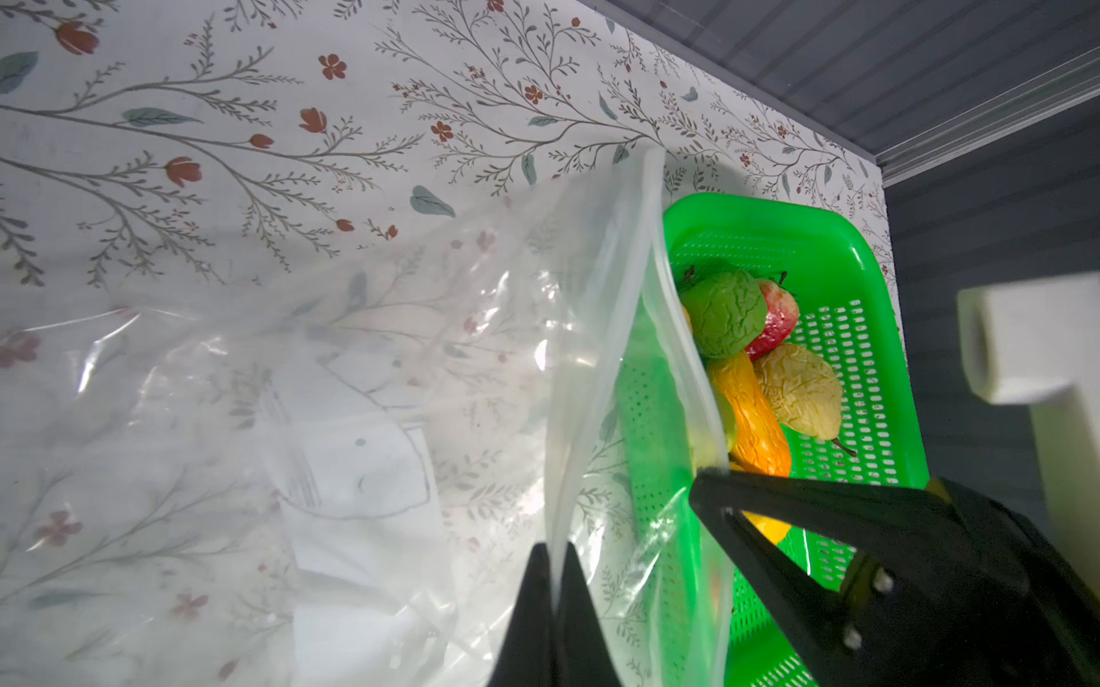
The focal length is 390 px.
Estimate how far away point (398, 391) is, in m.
0.242
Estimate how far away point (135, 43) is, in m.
0.208
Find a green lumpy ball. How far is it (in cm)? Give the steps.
Pixel: (723, 301)
Opposite edges: (714, 275), (740, 351)
Span in the image = sqrt((740 - 714)^2 + (351 - 275)^2) = 80 px
Real span: about 5.9 cm
Distance = focal length * real span / span in the image = 390 * 5.9 / 80 = 28.8 cm
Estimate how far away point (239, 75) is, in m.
0.228
